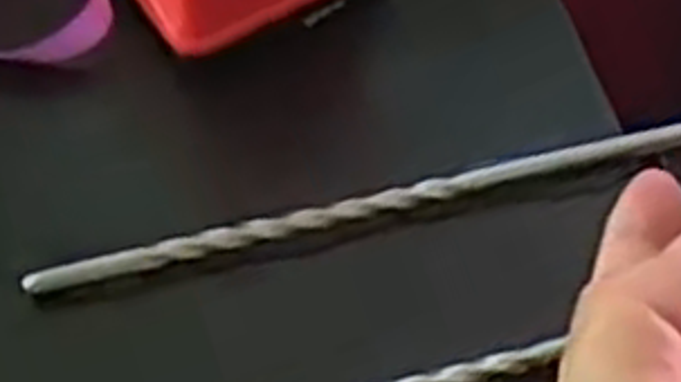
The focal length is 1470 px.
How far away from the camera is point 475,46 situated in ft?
1.485

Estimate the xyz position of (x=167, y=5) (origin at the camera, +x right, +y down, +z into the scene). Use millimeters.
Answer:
(-43, -46, 370)

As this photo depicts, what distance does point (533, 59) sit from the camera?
1.490 ft

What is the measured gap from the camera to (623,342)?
0.230 m

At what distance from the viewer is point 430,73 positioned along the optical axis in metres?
0.448

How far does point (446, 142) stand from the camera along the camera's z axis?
0.452 m

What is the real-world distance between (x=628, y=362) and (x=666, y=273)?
0.018m

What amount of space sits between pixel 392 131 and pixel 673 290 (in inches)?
8.61

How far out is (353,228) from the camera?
34.8 cm

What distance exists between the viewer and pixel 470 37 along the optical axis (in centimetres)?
45.1

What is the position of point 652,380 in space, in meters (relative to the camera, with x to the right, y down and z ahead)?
(0.048, 0.029, 0.227)

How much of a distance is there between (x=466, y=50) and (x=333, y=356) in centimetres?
11.5

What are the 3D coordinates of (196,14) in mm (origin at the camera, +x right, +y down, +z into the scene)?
(-35, -43, 363)

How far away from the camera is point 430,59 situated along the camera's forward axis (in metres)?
0.448

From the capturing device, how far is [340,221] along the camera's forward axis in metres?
0.349
